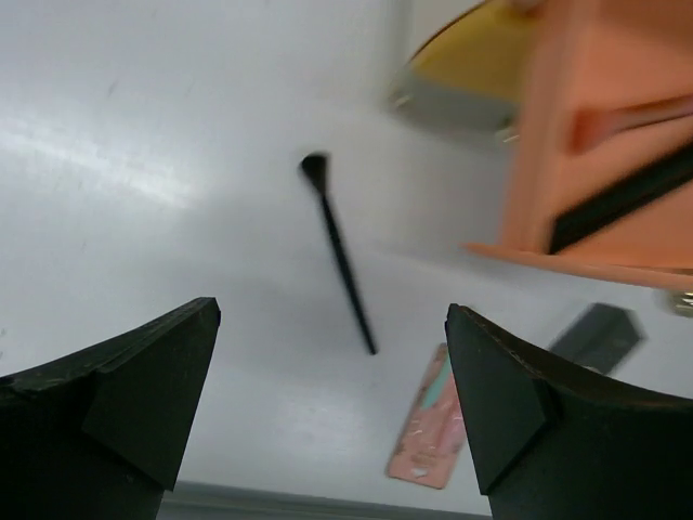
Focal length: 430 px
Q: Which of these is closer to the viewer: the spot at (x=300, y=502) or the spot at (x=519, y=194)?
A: spot at (x=519, y=194)
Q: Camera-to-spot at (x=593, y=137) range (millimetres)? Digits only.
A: 194
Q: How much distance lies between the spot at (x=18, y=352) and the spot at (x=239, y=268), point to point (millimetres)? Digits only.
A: 160
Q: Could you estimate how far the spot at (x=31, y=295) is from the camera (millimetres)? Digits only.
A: 289
